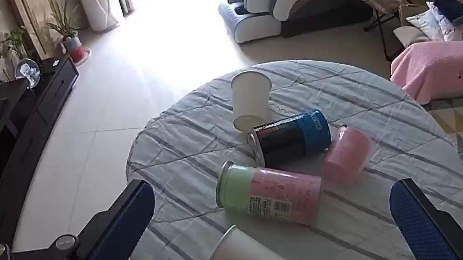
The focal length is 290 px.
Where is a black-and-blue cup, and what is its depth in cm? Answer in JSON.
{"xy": [290, 136], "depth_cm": 40.7}
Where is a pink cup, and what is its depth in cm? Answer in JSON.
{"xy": [346, 154], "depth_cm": 38.2}
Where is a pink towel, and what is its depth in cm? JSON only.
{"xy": [457, 70], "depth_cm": 88.9}
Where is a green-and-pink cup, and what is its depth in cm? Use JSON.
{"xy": [270, 195], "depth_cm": 33.6}
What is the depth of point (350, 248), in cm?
32.9
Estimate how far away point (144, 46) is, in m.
2.068
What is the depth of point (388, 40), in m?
1.913
